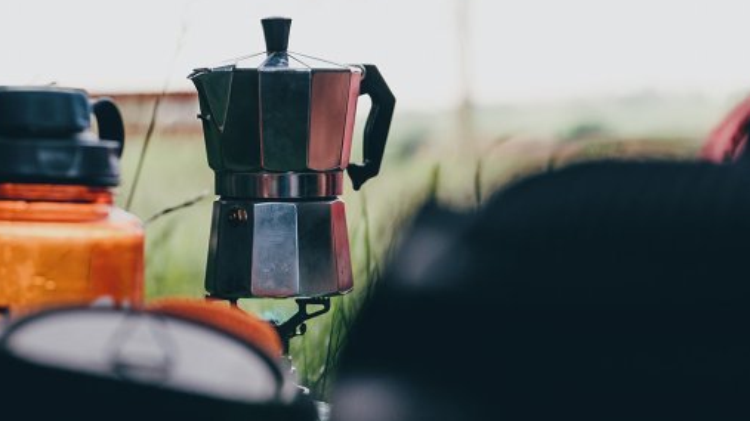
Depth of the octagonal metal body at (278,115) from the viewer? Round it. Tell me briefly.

Maybe 1.18 meters.

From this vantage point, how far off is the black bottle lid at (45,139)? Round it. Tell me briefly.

Depth: 0.86 meters.

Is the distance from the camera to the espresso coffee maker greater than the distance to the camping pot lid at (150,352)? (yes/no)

Yes.

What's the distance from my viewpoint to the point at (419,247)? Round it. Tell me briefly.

The point at (419,247) sits about 0.80 meters away.

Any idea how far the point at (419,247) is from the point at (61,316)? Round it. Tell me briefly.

My estimate is 0.15 meters.

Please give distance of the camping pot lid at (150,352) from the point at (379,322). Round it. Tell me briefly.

Straight line: 0.09 meters.

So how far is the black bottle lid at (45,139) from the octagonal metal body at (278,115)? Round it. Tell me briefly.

Close to 0.33 meters.

